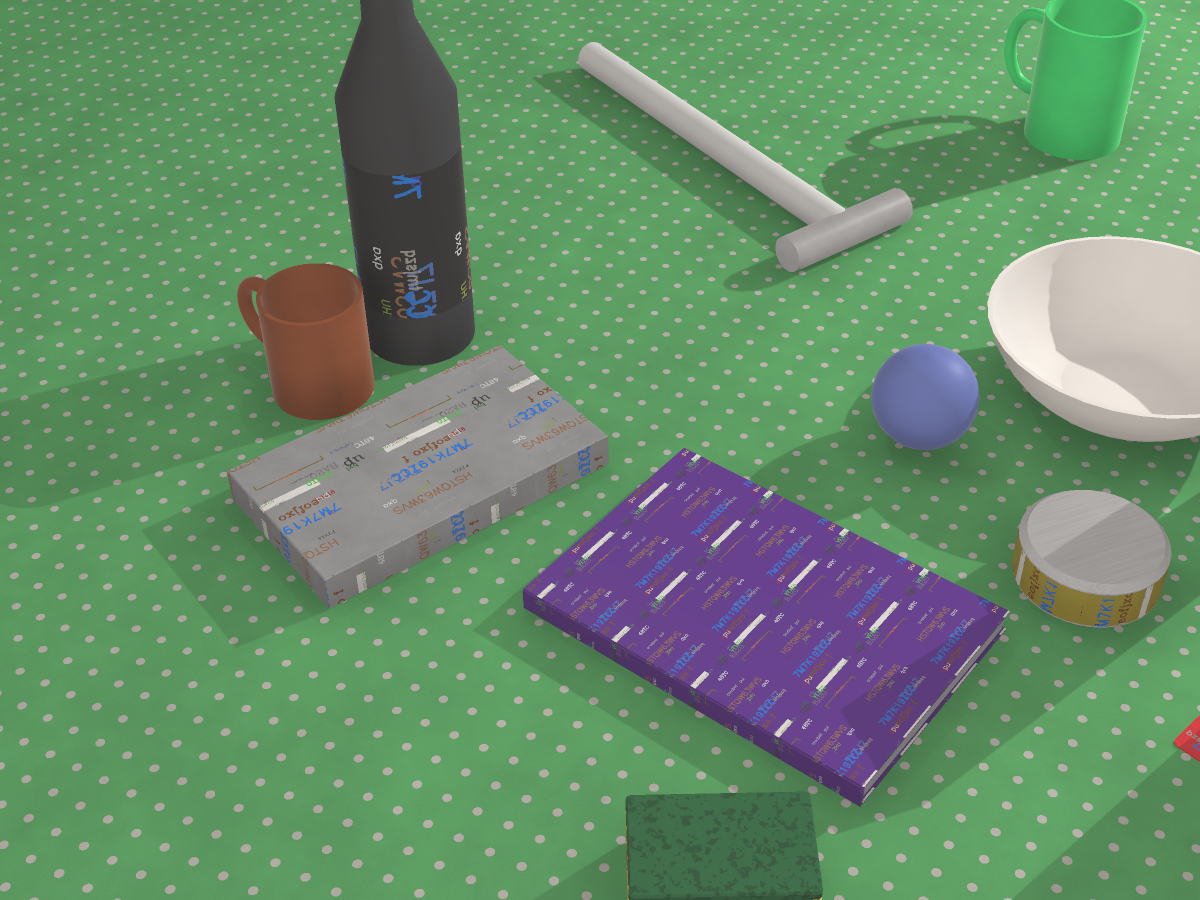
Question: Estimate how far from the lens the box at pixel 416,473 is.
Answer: around 101.5 centimetres

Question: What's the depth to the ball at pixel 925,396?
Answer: around 101.8 centimetres

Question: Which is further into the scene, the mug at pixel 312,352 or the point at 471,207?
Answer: the point at 471,207

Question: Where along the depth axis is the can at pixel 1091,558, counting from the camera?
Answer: around 94.0 centimetres

